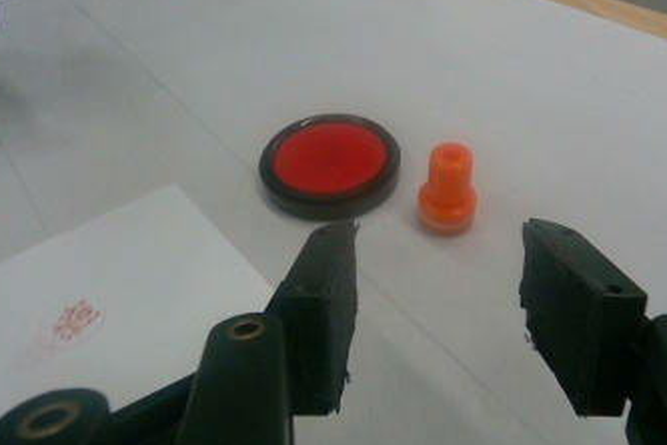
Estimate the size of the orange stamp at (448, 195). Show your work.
True size ≈ 4.0 cm
Endpoints: (448, 143), (448, 235)
Size in pixels = 235 − 143 = 92 px
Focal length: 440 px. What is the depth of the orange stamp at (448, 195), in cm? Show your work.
Depth = focal length × true size ÷ size in pixels = 440 × 4.0 ÷ 92 = 19.1 cm
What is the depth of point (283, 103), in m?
0.27
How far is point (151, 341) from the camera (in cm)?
16.2
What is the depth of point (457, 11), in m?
0.35
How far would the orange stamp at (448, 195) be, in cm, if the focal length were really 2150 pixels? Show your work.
Depth = focal length × true size ÷ size in pixels = 2150 × 4.0 ÷ 92 = 93.5 cm
